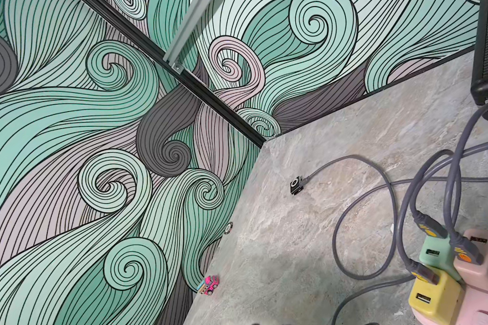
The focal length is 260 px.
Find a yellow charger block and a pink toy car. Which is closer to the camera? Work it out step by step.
Yellow charger block: pixel (436, 301), depth ≈ 23.8 cm
Pink toy car: pixel (209, 285), depth ≈ 66.7 cm
Comparison: 23.8 < 66.7
Answer: yellow charger block
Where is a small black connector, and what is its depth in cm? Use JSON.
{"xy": [297, 185], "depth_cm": 60.9}
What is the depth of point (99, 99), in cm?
69.5
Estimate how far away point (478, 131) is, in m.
0.363
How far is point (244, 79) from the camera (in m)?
0.764
